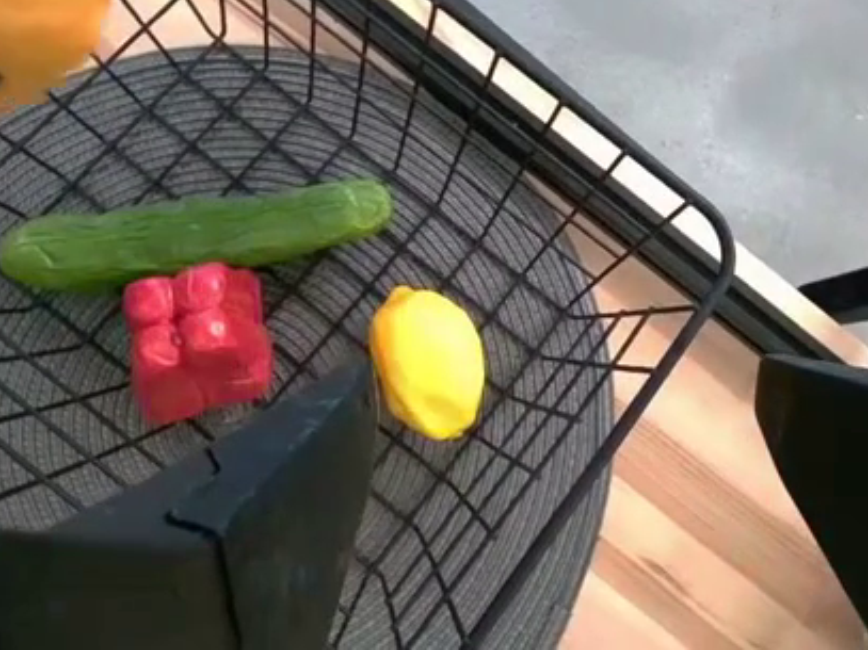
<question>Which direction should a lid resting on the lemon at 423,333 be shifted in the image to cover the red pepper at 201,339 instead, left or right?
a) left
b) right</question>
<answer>a</answer>
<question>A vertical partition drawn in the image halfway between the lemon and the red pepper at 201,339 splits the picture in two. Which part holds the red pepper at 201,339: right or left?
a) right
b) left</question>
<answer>b</answer>
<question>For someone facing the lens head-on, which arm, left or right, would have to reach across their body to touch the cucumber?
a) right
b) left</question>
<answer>b</answer>
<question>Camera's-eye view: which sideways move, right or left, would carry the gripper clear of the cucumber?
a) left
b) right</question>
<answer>b</answer>
